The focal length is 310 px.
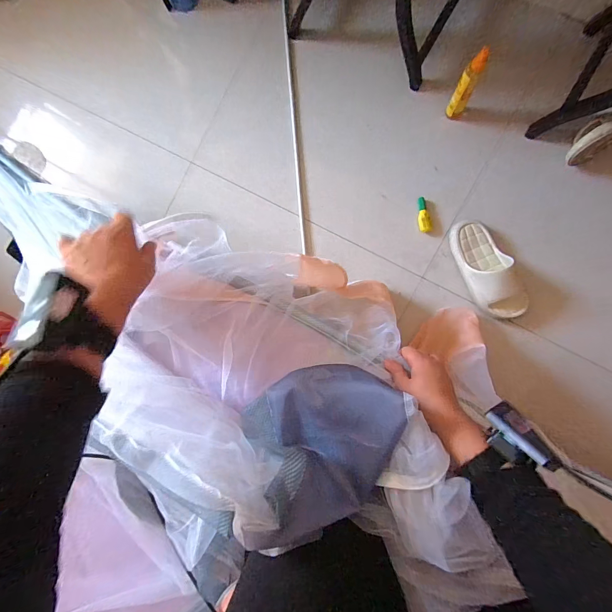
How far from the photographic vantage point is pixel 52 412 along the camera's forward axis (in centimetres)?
25.7

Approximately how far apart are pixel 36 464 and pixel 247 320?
0.895 feet

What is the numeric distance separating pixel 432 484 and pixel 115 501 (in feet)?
1.54

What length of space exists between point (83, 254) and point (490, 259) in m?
0.88

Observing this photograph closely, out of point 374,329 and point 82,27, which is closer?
point 374,329

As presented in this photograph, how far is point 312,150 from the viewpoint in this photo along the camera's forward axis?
96.9 cm

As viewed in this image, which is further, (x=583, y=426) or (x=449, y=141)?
(x=583, y=426)

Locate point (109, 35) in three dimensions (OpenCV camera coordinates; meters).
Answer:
(-0.747, -1.027, 1.181)

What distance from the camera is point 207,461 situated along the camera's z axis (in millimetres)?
394

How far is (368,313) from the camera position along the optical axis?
0.62 meters

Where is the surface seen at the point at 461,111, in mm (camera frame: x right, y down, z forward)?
(412, -516, 825)

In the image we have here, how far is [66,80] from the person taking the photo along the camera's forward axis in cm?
124.9

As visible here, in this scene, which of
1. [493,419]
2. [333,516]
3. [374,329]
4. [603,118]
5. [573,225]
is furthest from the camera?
[573,225]

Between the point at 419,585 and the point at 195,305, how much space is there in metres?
0.46

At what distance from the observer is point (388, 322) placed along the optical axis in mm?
544

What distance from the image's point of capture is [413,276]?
88.8 cm

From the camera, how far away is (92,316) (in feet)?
0.94

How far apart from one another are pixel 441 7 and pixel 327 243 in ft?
2.32

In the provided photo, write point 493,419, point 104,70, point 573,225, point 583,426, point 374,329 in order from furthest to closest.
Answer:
point 104,70
point 583,426
point 573,225
point 374,329
point 493,419

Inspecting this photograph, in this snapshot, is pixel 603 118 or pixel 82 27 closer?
pixel 603 118

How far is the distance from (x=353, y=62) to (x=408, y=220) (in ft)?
1.63

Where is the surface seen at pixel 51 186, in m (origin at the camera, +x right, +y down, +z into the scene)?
(-0.537, -0.252, 0.656)

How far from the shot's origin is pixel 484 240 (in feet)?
2.73
